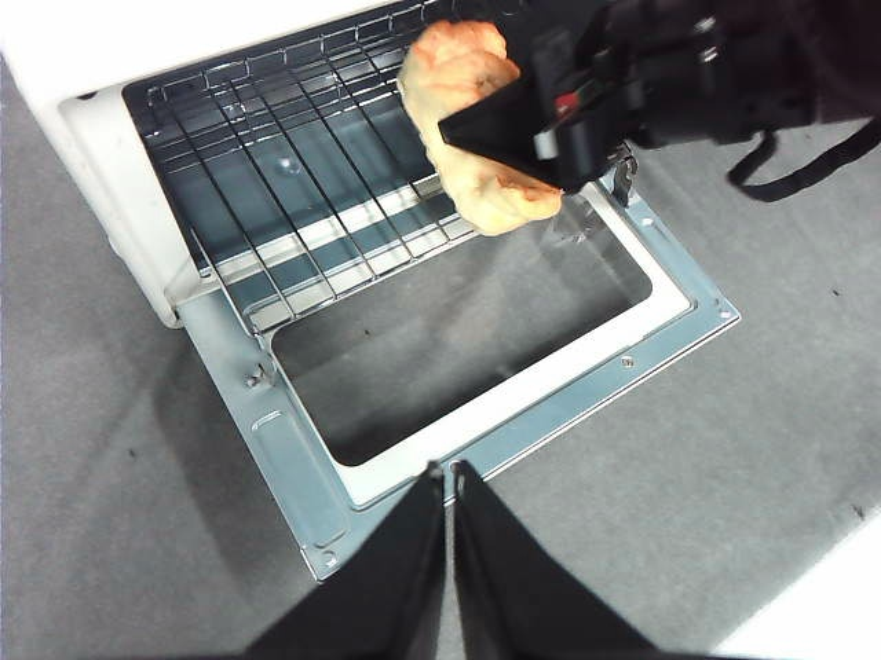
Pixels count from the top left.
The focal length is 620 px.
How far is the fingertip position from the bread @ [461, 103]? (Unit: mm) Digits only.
229
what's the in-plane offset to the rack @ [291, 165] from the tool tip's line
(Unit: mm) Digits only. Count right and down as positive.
-102, -31
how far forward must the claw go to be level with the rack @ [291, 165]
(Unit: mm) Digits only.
297
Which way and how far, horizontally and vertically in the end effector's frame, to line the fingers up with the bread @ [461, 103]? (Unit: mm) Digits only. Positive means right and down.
6, -69
